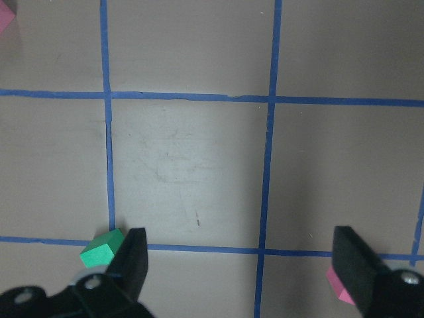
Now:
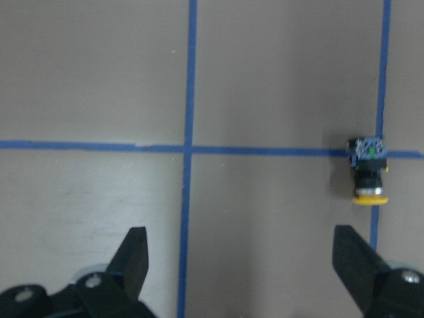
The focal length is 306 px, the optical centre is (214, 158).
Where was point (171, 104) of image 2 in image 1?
[258, 58]
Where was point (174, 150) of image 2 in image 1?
[260, 100]
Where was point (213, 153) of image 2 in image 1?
[294, 103]
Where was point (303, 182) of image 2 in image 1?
[369, 128]
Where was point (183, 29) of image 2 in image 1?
out of view
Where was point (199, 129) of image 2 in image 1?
[282, 81]
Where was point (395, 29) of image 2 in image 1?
out of view
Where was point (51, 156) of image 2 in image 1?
[158, 104]
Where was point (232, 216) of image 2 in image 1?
[306, 156]
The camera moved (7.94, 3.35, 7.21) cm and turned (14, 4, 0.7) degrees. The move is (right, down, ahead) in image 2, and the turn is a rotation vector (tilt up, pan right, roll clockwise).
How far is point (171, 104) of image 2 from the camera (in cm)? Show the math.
Match in image 1: (258, 58)
Lens distortion: small
Corrected for the turn = (258, 58) rotated by (-14, -4, -0.7) degrees = (234, 136)
Parallax in x = 234 - 171 = 63 px
Pixels from centre = 234 - 214 = 20 px
Depth = (focal length * move right - pixels from centre * move ahead) / parallax = (306 * 7.94 - 20 * 7.21) / 63 = (2429.64 - 144.2) / 63 = 2285.44 / 63 = 36.3 cm
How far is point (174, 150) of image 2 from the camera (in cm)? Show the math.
Match in image 1: (260, 100)
Lens distortion: small
Corrected for the turn = (260, 100) rotated by (-14, -4, -0.7) degrees = (237, 175)
Parallax in x = 237 - 174 = 63 px
Pixels from centre = 237 - 214 = 23 px
Depth = (focal length * move right - pixels from centre * move ahead) / parallax = (306 * 7.94 - 23 * 7.21) / 63 = (2429.64 - 165.83) / 63 = 2263.81 / 63 = 35.9 cm
